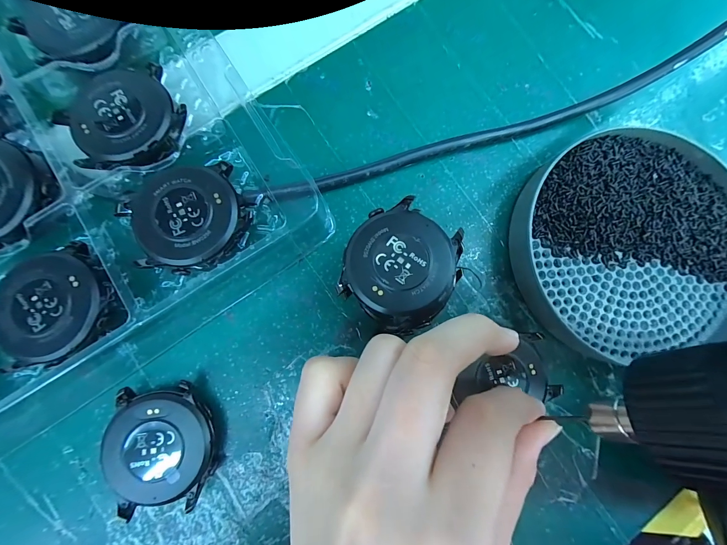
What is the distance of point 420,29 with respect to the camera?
6.73 inches

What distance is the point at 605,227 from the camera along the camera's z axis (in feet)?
0.491

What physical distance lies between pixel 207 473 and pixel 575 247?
0.647 ft

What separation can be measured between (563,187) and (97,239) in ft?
0.699

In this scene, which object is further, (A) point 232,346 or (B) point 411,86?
(B) point 411,86

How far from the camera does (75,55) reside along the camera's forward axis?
142mm

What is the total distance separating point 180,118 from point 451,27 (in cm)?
15.0

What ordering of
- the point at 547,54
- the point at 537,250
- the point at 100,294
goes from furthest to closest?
the point at 547,54 → the point at 537,250 → the point at 100,294

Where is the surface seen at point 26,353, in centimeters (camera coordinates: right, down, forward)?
(-13.2, 3.2, 12.2)

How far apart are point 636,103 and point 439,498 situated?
0.731 ft

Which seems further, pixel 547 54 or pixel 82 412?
pixel 547 54

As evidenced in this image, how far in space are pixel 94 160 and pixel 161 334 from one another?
0.081 m

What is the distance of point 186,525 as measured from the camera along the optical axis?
135mm

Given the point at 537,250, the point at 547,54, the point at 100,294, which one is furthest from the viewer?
the point at 547,54

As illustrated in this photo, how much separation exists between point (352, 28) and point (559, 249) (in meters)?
0.158

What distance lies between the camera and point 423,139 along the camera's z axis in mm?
164

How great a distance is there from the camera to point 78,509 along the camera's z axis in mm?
133

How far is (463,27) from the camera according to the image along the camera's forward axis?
0.172 m

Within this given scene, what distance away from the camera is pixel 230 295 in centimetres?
14.8

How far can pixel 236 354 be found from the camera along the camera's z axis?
0.145 meters

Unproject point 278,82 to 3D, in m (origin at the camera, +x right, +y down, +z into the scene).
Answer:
(-0.044, -0.099, 0.161)

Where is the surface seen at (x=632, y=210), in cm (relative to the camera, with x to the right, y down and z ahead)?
(13.0, -3.0, 15.0)
